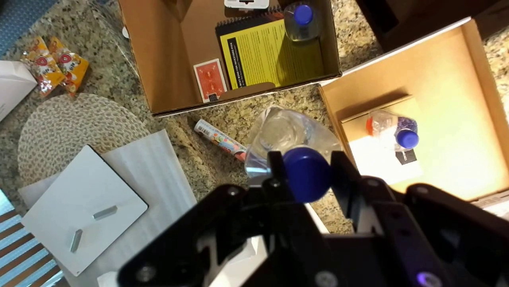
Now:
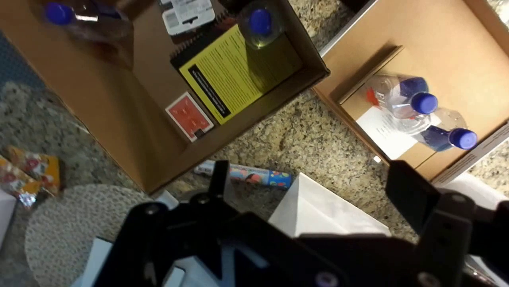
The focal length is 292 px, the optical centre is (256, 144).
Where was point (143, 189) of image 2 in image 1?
[150, 111]
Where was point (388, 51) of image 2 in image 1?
[400, 95]
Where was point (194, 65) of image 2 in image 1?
[234, 38]
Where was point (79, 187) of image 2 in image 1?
[93, 96]
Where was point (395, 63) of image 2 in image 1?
[402, 107]
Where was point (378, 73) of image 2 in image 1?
[383, 109]
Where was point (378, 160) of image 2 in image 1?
hidden
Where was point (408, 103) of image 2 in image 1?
[395, 135]
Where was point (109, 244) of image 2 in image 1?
[95, 156]
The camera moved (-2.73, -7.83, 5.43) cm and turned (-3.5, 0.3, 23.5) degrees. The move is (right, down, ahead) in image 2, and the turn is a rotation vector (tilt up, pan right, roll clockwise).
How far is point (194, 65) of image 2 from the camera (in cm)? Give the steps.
Match in image 1: (234, 38)
Lens distortion: small
Without the rotation = (234, 38) rotated by (3.5, -0.3, -23.5) degrees = (187, 36)
Disparity in y = 36 - 65 = -29 px
Pixels from centre = 36 - 144 = -108 px
Depth = (focal length * move down - pixels from centre * move ahead) / disparity = (292 * (-7.83) - (-108) * 5.43) / (-29) = (-2286.36 - (-586.44)) / (-29) = -1699.92 / (-29) = 58.6 cm
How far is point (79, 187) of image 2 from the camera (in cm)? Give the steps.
Match in image 1: (93, 96)
Lens distortion: small
Without the rotation = (93, 96) rotated by (3.5, -0.3, -23.5) degrees = (81, 148)
Disparity in y = 148 - 187 = -39 px
Pixels from centre = 148 - 144 = 4 px
Depth = (focal length * move down - pixels from centre * move ahead) / disparity = (292 * (-7.83) - 4 * 5.43) / (-39) = (-2286.36 - 21.72) / (-39) = -2308.08 / (-39) = 59.2 cm
